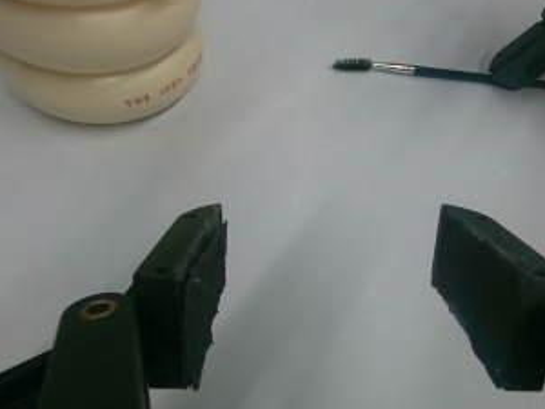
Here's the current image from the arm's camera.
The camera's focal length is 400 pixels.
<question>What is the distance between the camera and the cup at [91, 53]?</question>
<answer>Roughly 16.6 centimeters.</answer>
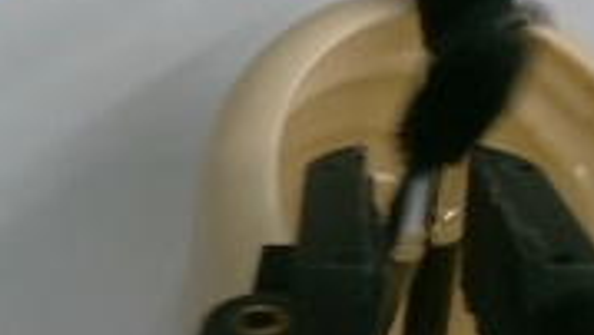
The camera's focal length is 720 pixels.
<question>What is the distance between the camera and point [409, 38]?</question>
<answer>Roughly 15.4 centimeters.</answer>
